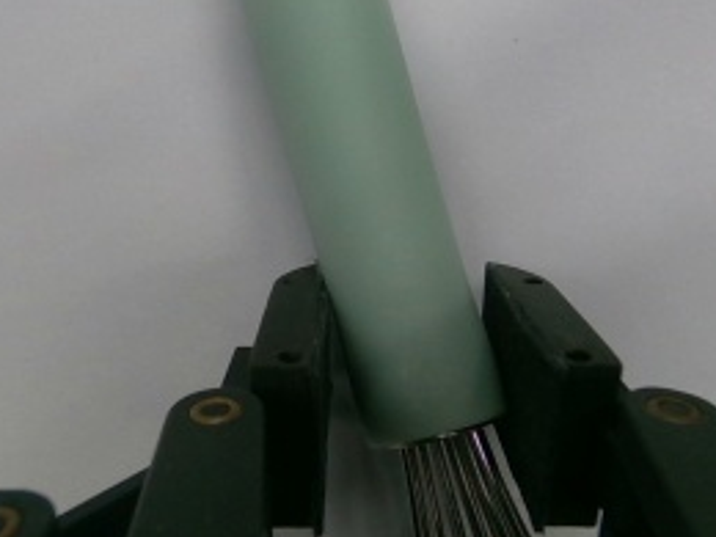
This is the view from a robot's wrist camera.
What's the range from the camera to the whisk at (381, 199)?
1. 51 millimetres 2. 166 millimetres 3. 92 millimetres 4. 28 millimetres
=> 3
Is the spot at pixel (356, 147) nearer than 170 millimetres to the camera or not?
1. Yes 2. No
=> 1
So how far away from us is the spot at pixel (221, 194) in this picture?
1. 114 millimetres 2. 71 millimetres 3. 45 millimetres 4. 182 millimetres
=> 1
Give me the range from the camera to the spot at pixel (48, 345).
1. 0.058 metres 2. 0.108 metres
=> 2
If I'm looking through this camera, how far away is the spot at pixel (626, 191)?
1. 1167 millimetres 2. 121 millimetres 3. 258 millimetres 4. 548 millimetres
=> 2
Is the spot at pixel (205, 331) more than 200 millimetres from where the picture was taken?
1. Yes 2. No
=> 2
